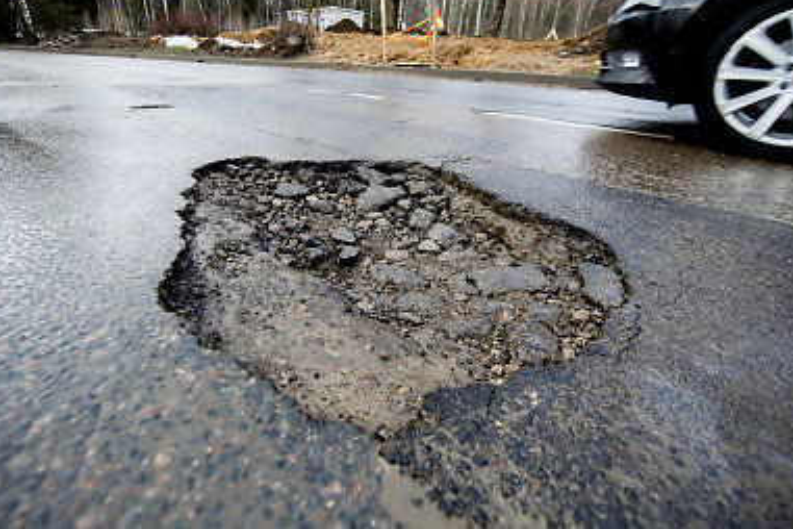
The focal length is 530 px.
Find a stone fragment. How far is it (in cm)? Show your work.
Pixel: (508, 280)
Edge pixels: (469, 278), (546, 278)
Size in pixels = 546 - 469 = 77 px
Physical size ≈ 14.2 cm
Depth = focal length · physical size / size in pixels = 530 · 14.2 / 77 = 97.7 cm
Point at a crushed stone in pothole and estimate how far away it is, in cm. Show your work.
Pixel: (377, 284)
Edge pixels: (173, 263), (619, 305)
Size in pixels = √((619 - 173)² + (305 - 263)²) = 448 px
Physical size ≈ 80.6 cm
Depth = focal length · physical size / size in pixels = 530 · 80.6 / 448 = 95.4 cm
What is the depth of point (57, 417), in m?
0.70
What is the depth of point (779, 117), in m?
1.42
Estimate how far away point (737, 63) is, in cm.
141.8
